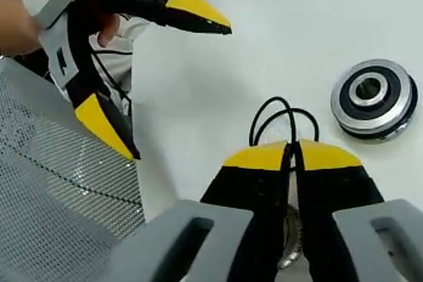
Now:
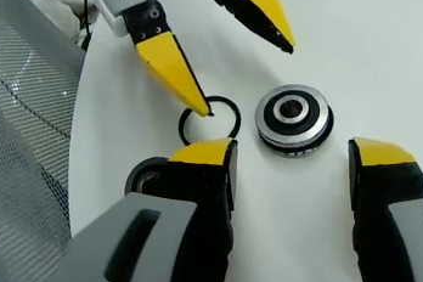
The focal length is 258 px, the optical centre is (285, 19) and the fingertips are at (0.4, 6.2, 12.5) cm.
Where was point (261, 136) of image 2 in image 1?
[343, 128]
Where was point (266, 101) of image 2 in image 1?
[339, 89]
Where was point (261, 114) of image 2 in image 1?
[338, 104]
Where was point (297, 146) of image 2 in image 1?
[386, 127]
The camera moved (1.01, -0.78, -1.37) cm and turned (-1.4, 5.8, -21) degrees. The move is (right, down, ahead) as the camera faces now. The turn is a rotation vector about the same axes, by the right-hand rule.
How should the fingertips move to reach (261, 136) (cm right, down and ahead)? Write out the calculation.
In image 1: (343, 128)
Lens distortion: too large to triangulate
Depth ≈ 13.4 cm
Right of the camera ≈ -1.3 cm
Down from the camera ≈ 6.6 cm
Offset = (right, down, depth) − fingertips = (-1.3, 6.6, 13.4) − (0.4, 6.2, 12.5) = (-1.7, 0.4, 0.9) cm
Between the fingers? maybe
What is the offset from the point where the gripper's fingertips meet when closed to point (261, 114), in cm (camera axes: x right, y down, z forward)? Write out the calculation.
In image 1: (338, 104)
Lens distortion: small
With the camera's turn undone = (338, 104) rotated by (1.4, -5.8, 21) degrees = (279, 105)
Parallax in x = 279 − 261 = 18 px
Pixels from centre = 279 − 285 = -6 px
Depth = (focal length × move right − pixels from centre × move ahead) / parallax = (258 × 1.01 − (-6) × (-1.37)) / 18 = (260.58 − 8.22) / 18 = 252.36 / 18 = 14.0 cm
Right of the camera ≈ -1.4 cm
Down from the camera ≈ 5.5 cm
Offset = (right, down, depth) − fingertips = (-1.4, 5.5, 14.0) − (0.4, 6.2, 12.5) = (-1.8, -0.7, 1.5) cm
Between the fingers? no
